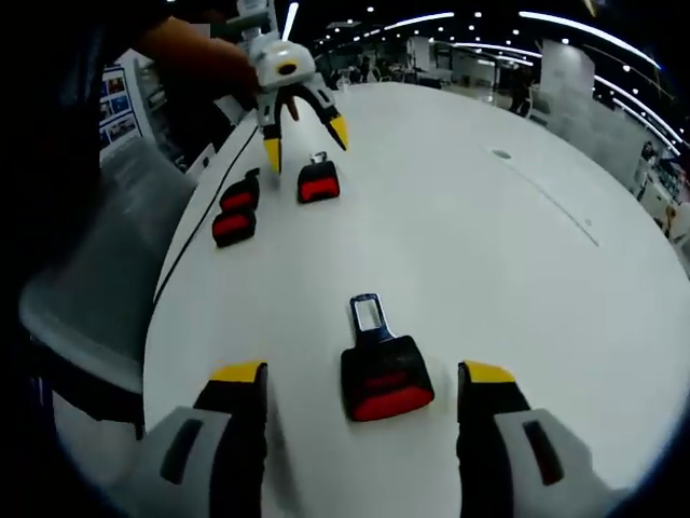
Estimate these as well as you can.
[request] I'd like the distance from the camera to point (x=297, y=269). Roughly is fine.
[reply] About 206 millimetres.
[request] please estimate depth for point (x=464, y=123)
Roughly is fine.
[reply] About 479 millimetres.
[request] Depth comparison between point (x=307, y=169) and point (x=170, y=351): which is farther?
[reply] Point (x=307, y=169).
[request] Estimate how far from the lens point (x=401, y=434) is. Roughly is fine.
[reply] About 111 millimetres.
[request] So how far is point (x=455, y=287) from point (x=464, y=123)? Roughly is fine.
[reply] About 553 millimetres.
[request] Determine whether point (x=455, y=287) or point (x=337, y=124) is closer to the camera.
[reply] Point (x=455, y=287).
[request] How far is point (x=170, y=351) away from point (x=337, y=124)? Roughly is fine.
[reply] About 333 millimetres.
